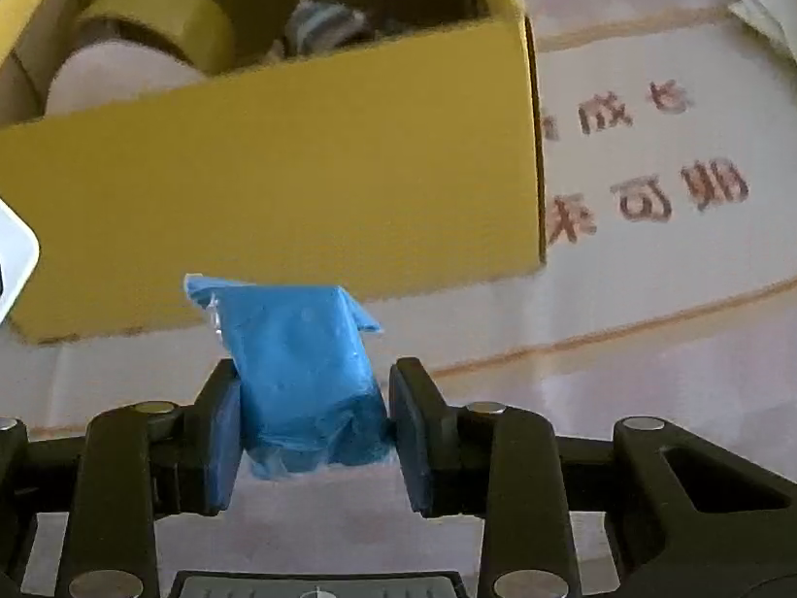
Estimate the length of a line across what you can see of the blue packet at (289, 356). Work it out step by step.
Actual span ≈ 3.6 cm
Edge pixels: (279, 285), (307, 472)
Span in pixels = sqrt((307 - 279)^2 + (472 - 285)^2) = 189 px
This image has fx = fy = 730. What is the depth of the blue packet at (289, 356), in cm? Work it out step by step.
Depth = focal length * actual span / span in pixels = 730 * 3.6 / 189 = 13.9 cm
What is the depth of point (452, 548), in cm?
26.9
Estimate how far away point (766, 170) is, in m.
0.282
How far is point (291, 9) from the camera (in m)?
0.419
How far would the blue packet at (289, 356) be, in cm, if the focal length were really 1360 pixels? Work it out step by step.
Depth = focal length * actual span / span in pixels = 1360 * 3.6 / 189 = 25.9 cm
